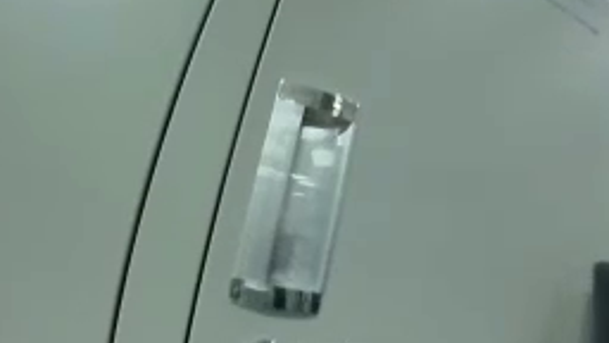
the handle at (303, 158) grip opening - 41 mm
the handle at (303, 158) distance from lens - 169 mm
the handle at (303, 158) len - 107 mm
